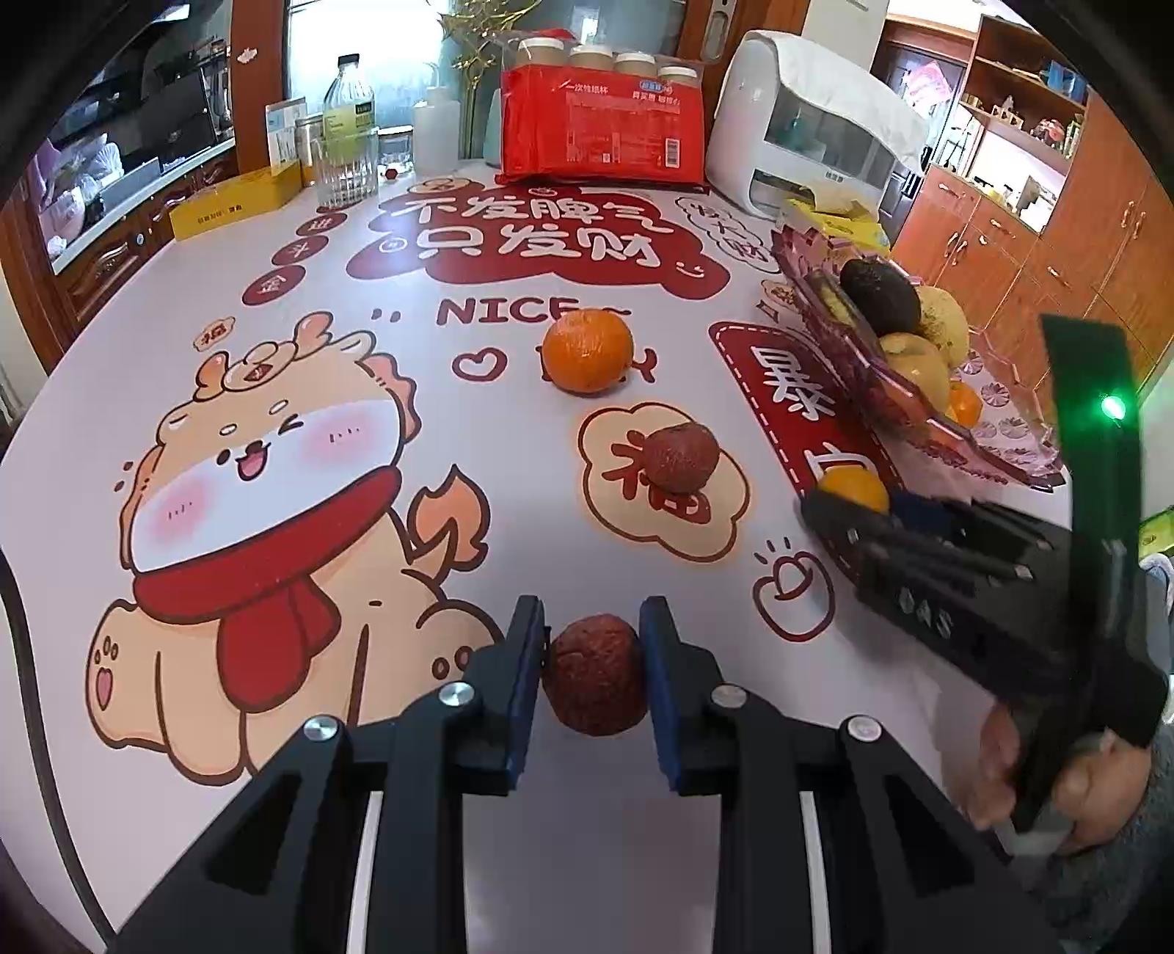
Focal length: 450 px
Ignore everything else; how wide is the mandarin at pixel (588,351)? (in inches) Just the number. 1.8
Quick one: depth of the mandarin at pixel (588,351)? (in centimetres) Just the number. 20.2
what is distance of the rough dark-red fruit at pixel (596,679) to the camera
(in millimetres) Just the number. 100
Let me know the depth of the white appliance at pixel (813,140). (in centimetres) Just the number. 39.9
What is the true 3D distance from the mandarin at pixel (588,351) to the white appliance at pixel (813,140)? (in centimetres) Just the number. 54.3
